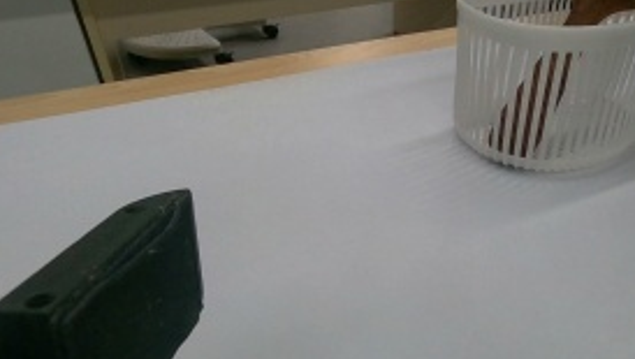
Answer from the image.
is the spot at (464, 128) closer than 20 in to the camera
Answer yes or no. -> yes
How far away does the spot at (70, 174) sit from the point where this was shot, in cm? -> 33 cm
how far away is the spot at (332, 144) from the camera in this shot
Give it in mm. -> 340 mm
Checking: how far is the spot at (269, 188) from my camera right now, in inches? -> 12 in
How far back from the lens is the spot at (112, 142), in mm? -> 358 mm
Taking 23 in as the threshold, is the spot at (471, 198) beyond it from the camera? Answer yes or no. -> no
